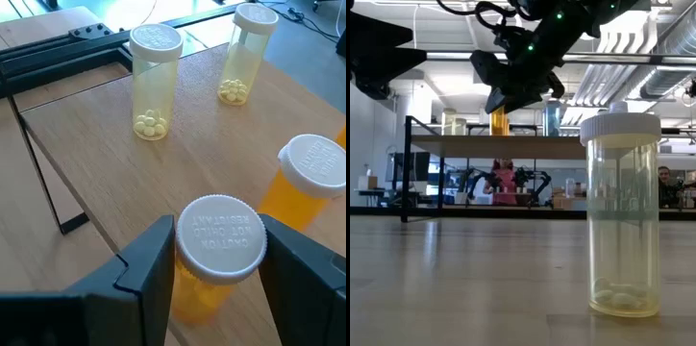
**Question:** Please tell me the depth of the orange bottle at pixel (214,254) as seen from the camera. Give it in m. Round it.
**Answer:** approx. 0.09m

**Question:** Distance of the spot at pixel (252,252) from the lens in m? Round it.
**Answer:** approx. 0.09m

**Question:** Guess how far the spot at pixel (189,221) is from the lens. Give it in m. Round it.
**Answer:** approx. 0.09m

**Question:** Need depth of the spot at pixel (311,281) from the camera. Give it in m. Round it.
**Answer:** approx. 0.07m

**Question:** Depth reading at the spot at pixel (212,78) in m? Round it.
**Answer:** approx. 0.24m

**Question:** What's the z-distance of the spot at pixel (243,245) from the camera in m? Round it.
**Answer:** approx. 0.09m

**Question:** Is the spot at pixel (139,226) nearer to the point the photo was taken from than the spot at pixel (322,81)? Yes or no?
**Answer:** yes

